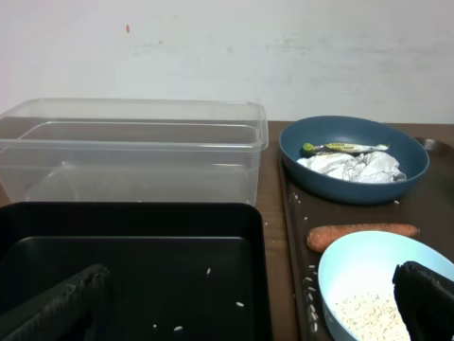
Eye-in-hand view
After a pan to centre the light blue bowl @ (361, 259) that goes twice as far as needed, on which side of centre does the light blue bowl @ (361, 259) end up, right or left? left
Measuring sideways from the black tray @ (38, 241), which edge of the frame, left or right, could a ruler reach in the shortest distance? left
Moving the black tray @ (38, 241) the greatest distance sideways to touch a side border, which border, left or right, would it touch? right
